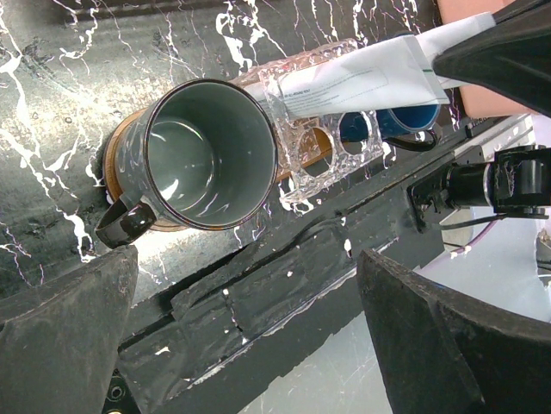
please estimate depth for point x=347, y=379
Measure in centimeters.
44.7 cm
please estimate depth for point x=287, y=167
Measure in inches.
10.7 in
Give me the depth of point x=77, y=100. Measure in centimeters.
27.7 cm
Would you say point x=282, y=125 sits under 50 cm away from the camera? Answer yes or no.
Yes
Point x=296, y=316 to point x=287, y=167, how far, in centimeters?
19.7 cm
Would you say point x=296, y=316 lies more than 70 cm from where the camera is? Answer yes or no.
No
